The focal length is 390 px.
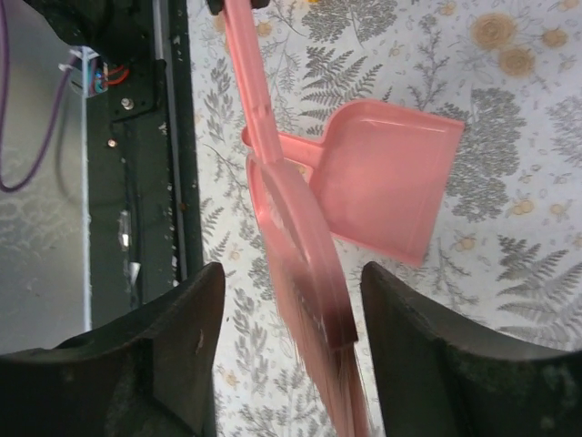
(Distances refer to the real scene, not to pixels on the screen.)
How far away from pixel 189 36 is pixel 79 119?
0.614 feet

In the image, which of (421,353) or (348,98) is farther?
(348,98)

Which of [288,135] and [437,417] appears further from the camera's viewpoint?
[288,135]

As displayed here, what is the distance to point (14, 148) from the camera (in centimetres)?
56.3

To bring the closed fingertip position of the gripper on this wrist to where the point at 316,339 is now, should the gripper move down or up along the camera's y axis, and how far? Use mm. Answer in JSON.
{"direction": "down", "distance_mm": 23}

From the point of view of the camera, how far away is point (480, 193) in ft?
1.190

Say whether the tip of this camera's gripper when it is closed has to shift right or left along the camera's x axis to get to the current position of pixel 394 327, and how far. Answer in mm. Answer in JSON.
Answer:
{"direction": "right", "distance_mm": 26}

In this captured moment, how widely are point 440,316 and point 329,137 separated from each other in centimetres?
31.9

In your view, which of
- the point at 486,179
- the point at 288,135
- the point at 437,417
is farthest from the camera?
the point at 288,135

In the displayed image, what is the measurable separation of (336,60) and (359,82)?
0.127 feet

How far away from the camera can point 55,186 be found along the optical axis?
523 millimetres

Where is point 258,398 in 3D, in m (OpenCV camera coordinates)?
(-0.032, 0.180, 0.390)

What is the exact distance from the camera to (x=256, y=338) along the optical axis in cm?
40.3

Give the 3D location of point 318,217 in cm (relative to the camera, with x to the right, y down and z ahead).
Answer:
(0.9, 0.0, 12.4)

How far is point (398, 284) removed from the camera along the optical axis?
11.7cm

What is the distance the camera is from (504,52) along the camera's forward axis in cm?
38.0

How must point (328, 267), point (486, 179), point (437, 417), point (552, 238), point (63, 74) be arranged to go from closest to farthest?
point (437, 417), point (328, 267), point (552, 238), point (486, 179), point (63, 74)

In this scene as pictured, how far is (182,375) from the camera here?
0.309ft

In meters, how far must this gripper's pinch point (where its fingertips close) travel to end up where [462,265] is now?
0.260

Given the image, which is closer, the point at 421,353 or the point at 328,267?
the point at 421,353

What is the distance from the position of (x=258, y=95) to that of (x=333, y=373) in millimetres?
102

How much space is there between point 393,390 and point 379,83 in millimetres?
370

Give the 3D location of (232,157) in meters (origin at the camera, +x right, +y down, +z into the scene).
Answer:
(-0.067, -0.069, 0.451)

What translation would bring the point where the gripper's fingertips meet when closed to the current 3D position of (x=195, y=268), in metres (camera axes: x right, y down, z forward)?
(-0.108, 0.036, 0.292)

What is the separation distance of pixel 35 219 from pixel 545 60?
2.033ft

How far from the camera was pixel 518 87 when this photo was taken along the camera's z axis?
14.54 inches

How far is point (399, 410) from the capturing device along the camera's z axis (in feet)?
0.309
